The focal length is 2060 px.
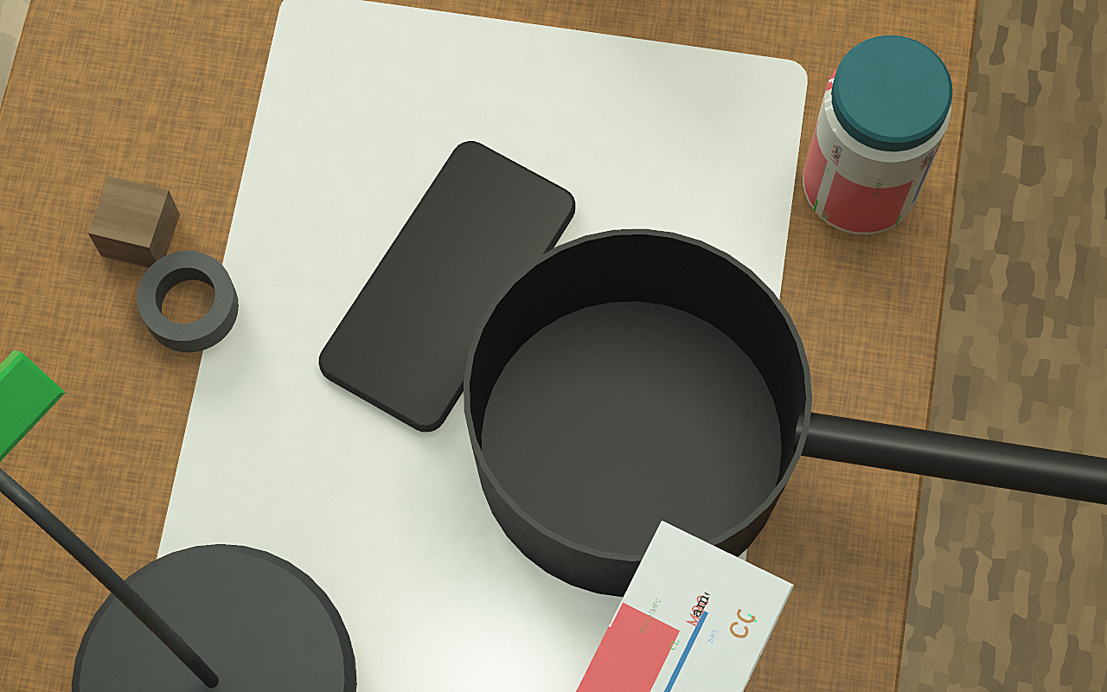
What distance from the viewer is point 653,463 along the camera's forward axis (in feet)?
3.564

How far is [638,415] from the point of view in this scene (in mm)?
1095

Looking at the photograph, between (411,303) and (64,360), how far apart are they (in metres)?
0.189

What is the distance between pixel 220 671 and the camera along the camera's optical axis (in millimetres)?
1037

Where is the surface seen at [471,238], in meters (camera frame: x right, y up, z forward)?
(-0.045, 0.059, 1.123)

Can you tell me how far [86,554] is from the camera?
840mm

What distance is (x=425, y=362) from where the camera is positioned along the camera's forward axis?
110.0 centimetres

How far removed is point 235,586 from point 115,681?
0.076 meters

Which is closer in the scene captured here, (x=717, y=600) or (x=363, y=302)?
(x=717, y=600)

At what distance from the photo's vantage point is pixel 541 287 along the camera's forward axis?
3.467 feet

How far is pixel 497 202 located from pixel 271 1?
0.184 meters

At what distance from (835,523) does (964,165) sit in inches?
39.77

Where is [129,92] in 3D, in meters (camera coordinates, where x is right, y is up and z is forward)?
(-0.239, 0.143, 1.162)

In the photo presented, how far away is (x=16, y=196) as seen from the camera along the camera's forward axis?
114.2 cm

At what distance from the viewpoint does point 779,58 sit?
45.99 inches

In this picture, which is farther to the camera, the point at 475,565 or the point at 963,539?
the point at 963,539

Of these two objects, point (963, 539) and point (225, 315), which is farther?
point (963, 539)

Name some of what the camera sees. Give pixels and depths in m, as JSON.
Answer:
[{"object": "pot", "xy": [675, 409], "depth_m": 1.096}]
